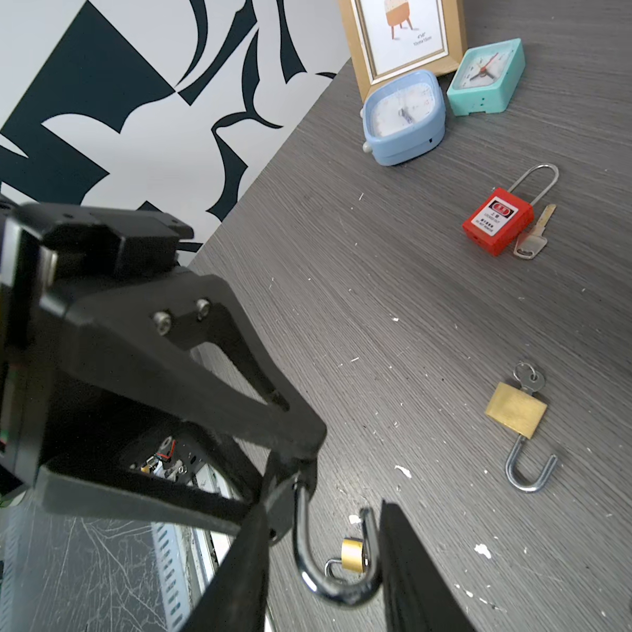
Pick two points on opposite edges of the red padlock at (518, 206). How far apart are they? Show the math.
Actual size ≈ 4.2 cm
Endpoints: (497, 187), (532, 220)
Size in the image = sqrt((532 - 497)^2 + (220 - 187)^2) = 48 px
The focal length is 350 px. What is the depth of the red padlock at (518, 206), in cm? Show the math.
Distance from the camera = focal length * actual size / size in the image = 350 * 4.2 / 48 = 30.6 cm
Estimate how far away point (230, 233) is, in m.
0.609
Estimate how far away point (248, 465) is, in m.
0.146
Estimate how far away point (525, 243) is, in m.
0.313
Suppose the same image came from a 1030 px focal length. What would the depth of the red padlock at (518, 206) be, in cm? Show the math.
Distance from the camera = focal length * actual size / size in the image = 1030 * 4.2 / 48 = 90.1 cm
